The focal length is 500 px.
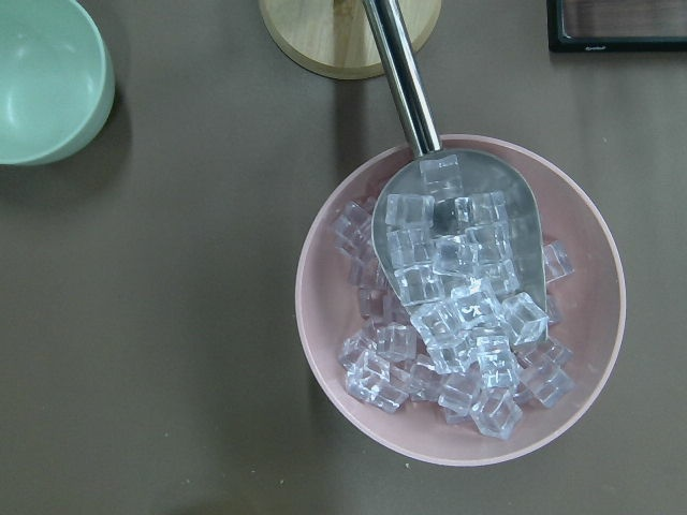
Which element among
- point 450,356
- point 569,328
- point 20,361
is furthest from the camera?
point 20,361

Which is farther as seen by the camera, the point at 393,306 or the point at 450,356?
the point at 393,306

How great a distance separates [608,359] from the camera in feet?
0.98

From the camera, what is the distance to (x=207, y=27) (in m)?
0.41

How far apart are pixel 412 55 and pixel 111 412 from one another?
343 millimetres

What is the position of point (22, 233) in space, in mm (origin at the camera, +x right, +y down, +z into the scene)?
(-262, -18, 401)

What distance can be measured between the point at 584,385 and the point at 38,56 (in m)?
0.47

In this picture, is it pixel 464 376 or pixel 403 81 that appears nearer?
pixel 403 81

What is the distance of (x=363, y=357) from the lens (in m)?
0.33

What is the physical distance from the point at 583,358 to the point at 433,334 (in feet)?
0.33

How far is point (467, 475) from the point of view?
1.263 feet

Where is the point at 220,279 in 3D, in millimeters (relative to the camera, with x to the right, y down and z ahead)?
(-99, 19, 397)

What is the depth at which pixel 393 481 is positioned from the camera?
0.39 meters

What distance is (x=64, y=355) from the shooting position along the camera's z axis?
39.4cm

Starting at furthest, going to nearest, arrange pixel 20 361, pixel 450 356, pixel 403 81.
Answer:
pixel 20 361 > pixel 450 356 > pixel 403 81

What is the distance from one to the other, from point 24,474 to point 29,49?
1.108ft

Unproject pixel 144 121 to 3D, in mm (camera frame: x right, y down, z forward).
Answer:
(-164, -110, 407)

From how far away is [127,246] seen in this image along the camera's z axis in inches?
15.74

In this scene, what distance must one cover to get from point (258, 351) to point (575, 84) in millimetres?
337

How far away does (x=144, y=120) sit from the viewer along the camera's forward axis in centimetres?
40.7

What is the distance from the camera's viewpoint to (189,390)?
392 mm

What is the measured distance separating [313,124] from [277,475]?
0.28m
